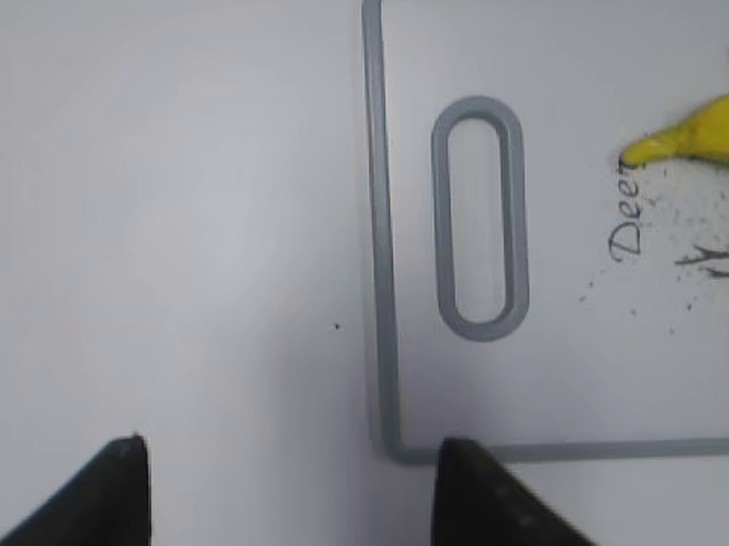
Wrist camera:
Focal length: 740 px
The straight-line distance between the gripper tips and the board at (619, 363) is 26.0 cm.
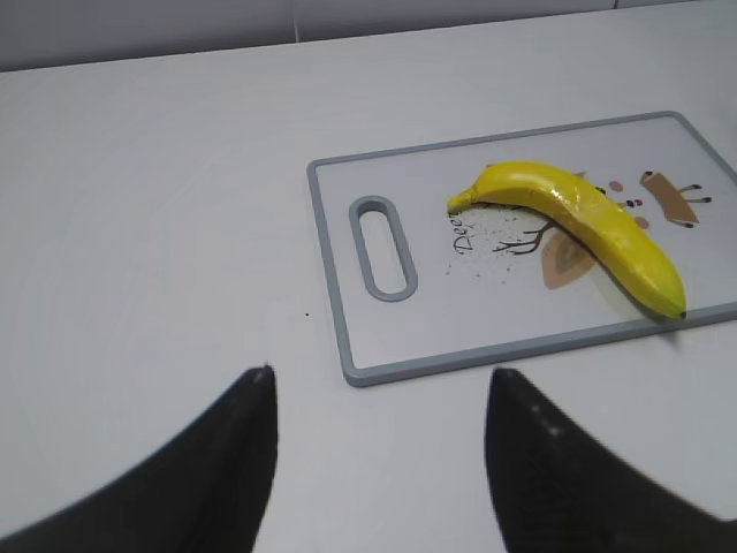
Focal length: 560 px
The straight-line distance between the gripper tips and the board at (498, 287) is 31.1 cm.
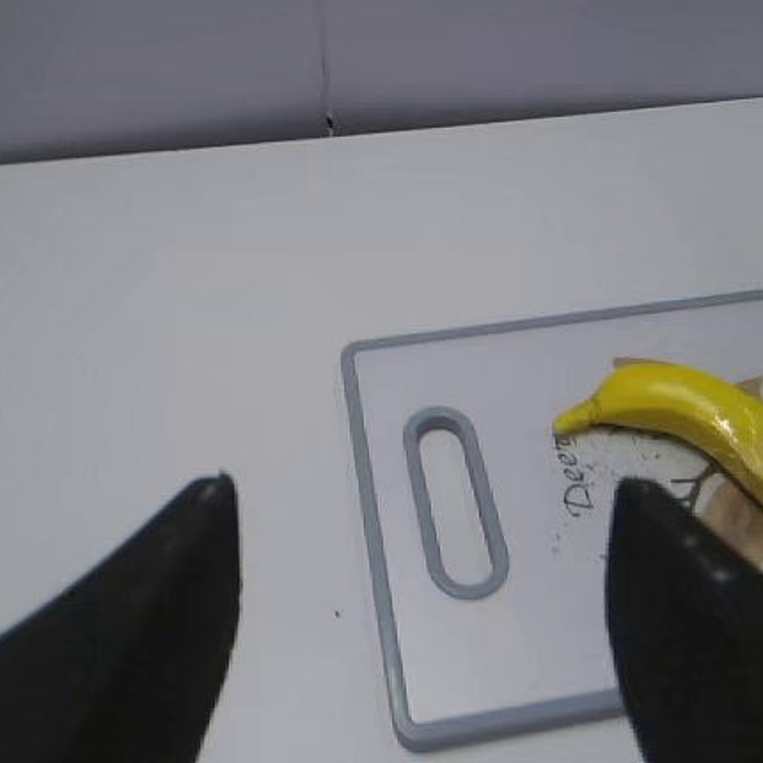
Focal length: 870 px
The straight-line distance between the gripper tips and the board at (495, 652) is 30.5 cm.
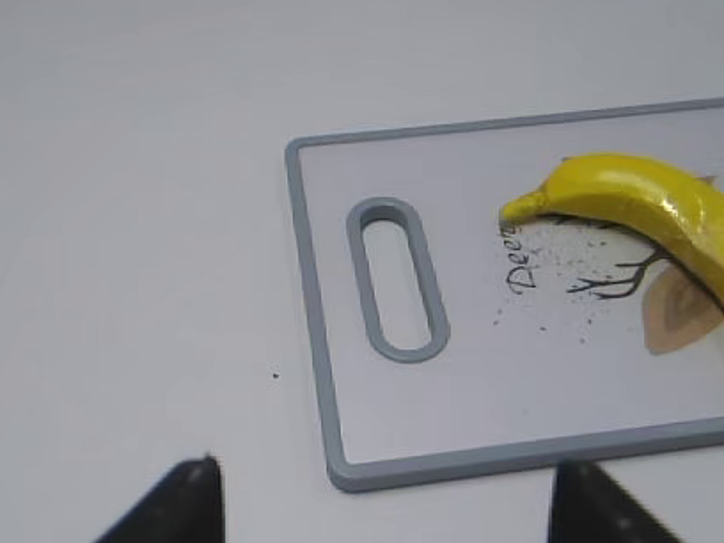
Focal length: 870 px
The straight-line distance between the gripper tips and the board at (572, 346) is 30.9 cm.
